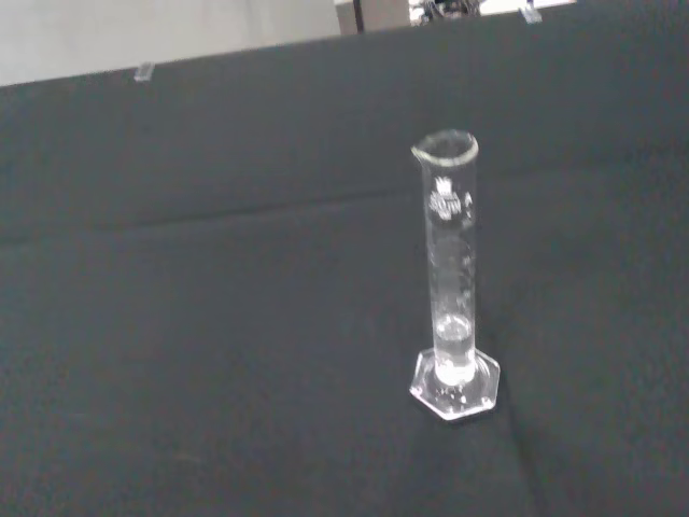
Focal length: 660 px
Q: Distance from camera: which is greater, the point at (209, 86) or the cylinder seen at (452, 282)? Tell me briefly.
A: The point at (209, 86), by depth.
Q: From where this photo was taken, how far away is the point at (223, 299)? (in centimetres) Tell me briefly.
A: Looks like 54.1 cm.
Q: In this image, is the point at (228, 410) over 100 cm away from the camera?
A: no
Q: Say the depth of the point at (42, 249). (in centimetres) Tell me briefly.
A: The camera is 62.3 cm from the point at (42, 249).
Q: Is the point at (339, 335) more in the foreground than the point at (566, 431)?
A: no
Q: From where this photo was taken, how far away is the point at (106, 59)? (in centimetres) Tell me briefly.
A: Looks like 181.0 cm.
